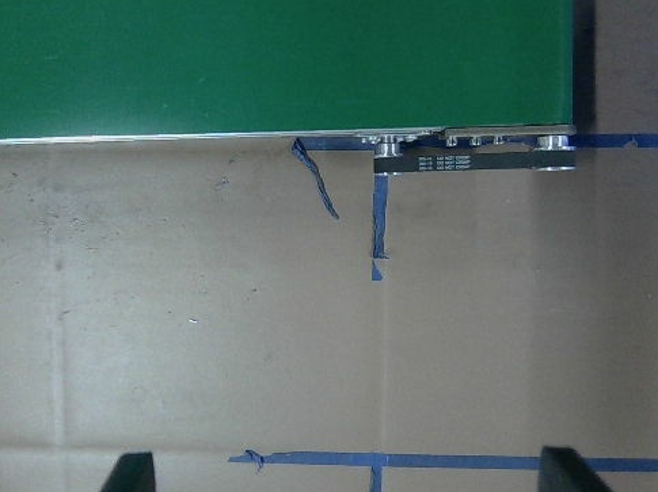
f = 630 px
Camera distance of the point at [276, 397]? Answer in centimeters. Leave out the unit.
48.2
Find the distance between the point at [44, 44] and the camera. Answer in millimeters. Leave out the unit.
393
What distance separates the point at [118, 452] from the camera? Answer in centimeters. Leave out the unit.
48.8
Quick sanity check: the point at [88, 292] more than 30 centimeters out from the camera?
yes
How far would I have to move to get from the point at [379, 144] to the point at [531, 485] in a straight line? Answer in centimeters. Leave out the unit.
28.3
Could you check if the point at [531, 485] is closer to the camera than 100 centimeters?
yes
